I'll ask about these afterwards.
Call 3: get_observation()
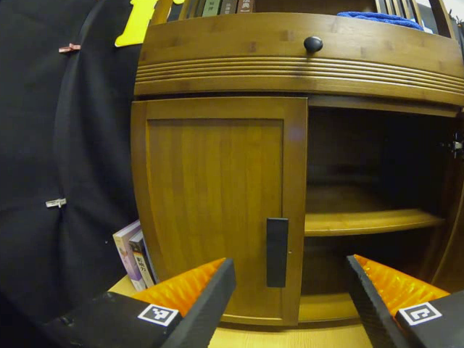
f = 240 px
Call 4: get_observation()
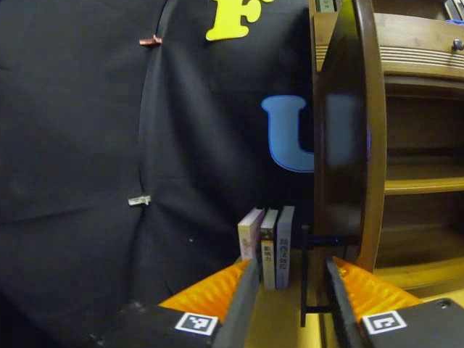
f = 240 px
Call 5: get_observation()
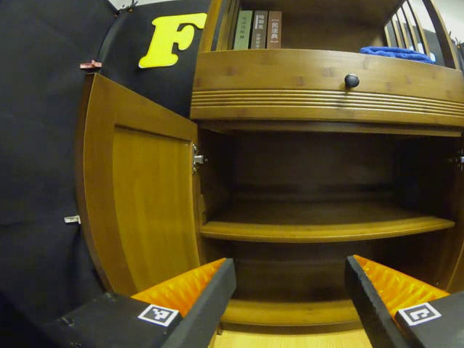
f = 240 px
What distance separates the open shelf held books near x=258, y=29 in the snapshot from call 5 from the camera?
10.5 cm.
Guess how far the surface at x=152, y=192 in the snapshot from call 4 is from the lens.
18.0 cm.
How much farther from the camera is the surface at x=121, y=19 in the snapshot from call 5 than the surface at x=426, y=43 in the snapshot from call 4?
10.9 cm.
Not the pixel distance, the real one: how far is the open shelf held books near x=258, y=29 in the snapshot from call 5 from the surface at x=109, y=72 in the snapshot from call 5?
12.6 cm.
